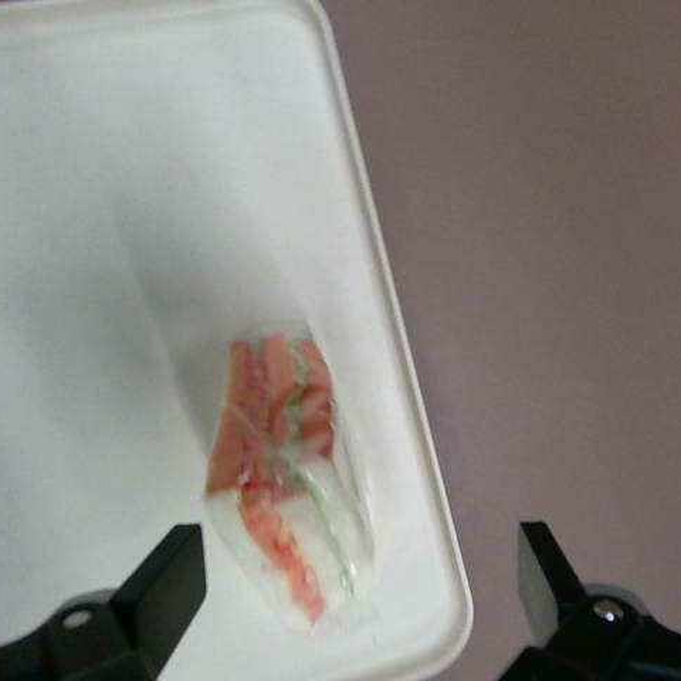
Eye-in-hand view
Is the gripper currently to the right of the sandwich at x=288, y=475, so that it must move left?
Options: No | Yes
Yes

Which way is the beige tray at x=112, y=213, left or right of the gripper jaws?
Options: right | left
left

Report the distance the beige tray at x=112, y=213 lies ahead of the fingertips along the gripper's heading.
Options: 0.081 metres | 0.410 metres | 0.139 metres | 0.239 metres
0.139 metres

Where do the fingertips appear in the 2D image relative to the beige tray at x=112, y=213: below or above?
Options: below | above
below

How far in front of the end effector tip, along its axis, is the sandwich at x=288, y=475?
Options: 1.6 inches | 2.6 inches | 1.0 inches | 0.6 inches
2.6 inches

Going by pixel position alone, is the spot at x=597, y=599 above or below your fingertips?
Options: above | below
below

